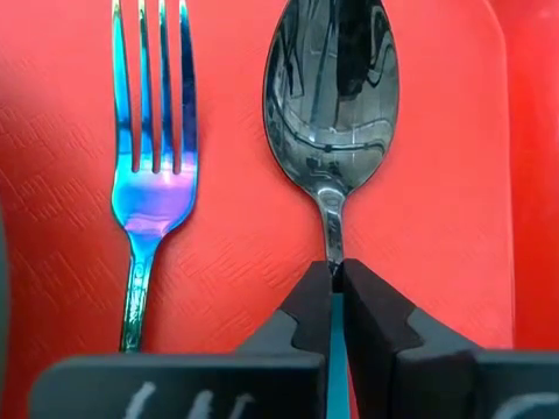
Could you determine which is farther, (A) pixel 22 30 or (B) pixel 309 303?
(A) pixel 22 30

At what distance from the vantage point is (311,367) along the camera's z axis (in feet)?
0.111

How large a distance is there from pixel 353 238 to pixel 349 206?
0.010m

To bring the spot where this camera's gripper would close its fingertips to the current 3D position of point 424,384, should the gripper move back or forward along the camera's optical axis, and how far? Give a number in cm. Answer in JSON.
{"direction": "back", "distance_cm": 6.2}

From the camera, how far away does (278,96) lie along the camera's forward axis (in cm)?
10.7

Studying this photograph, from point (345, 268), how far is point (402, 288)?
1.09 inches

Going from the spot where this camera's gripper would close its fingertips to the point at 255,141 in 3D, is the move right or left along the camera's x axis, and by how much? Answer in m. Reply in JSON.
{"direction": "left", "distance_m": 0.022}

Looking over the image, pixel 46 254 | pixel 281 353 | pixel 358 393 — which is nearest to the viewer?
pixel 281 353

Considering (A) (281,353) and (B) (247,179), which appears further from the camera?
(B) (247,179)

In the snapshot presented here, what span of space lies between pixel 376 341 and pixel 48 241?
9.4 centimetres

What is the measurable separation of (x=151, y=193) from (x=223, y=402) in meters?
0.082

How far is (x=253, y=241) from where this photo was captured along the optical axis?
11.4 cm

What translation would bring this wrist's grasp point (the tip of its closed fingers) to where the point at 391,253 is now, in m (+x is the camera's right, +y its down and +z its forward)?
(0.021, -0.005, 0.007)

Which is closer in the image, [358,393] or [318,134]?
[358,393]

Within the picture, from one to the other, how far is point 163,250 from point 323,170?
5.2 centimetres

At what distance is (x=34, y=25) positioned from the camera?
125mm

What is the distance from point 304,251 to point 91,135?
0.074m

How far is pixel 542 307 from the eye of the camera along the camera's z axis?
10.6 centimetres

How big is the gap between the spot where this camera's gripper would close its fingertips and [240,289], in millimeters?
26

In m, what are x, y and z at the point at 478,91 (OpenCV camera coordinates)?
(0.070, -0.042, 0.130)

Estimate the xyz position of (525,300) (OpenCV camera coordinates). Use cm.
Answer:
(7.5, 2.8, 11.1)

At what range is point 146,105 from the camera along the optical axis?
113mm

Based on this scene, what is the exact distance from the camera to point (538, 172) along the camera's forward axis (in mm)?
115

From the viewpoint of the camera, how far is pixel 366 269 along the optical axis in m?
0.095

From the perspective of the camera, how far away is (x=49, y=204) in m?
0.110

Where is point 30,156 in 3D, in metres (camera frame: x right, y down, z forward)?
(-0.074, -0.016, 0.114)

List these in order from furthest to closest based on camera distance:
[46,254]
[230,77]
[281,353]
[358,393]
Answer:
[230,77] → [46,254] → [358,393] → [281,353]
